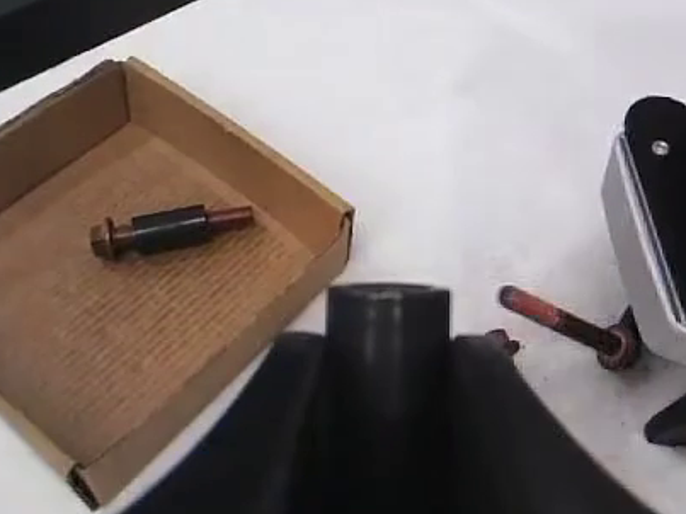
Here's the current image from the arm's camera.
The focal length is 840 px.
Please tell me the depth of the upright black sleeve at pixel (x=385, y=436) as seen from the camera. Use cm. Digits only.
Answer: 10.7
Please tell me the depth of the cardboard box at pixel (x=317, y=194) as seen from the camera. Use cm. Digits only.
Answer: 37.1
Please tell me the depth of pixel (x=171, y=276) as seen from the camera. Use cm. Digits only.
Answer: 39.2
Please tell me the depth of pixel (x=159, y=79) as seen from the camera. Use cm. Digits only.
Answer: 41.1
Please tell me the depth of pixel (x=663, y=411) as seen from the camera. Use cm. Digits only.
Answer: 33.3
